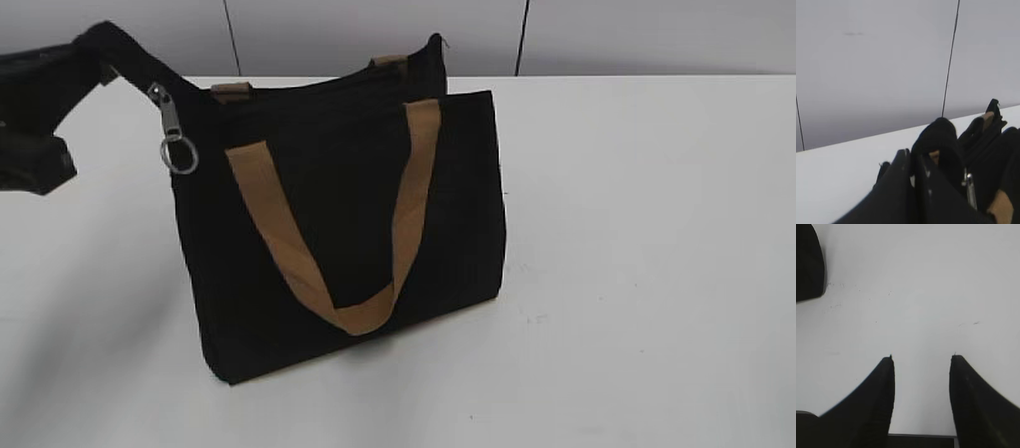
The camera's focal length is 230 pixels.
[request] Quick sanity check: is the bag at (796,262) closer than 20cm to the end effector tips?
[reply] no
